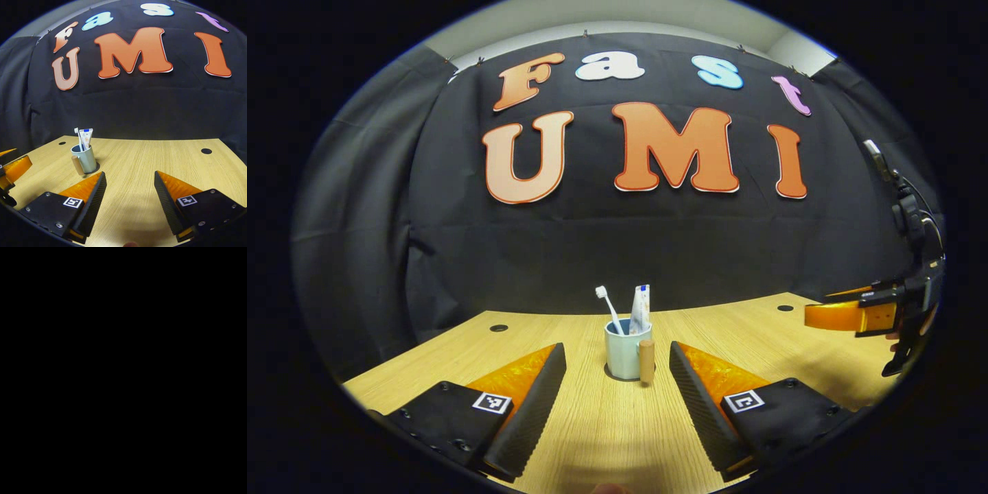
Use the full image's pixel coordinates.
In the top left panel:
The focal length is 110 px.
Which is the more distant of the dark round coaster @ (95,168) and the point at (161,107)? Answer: The point at (161,107)
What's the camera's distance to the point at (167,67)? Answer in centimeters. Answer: 36.4 centimeters
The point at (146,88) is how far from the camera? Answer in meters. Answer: 0.434 meters
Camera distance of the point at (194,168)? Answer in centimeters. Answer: 29.8 centimeters
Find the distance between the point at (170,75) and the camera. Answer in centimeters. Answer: 37.5 centimeters
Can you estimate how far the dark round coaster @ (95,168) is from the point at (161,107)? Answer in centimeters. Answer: 39.5 centimeters
